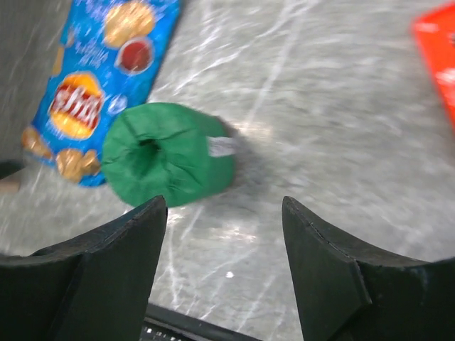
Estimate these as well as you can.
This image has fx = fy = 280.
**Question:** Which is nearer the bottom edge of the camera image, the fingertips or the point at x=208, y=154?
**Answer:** the fingertips

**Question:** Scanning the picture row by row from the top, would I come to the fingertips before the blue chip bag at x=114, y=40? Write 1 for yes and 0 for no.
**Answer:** 0

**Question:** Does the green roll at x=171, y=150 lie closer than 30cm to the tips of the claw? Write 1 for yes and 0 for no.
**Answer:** 1

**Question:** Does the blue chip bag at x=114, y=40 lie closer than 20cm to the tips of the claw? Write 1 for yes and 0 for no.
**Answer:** 0

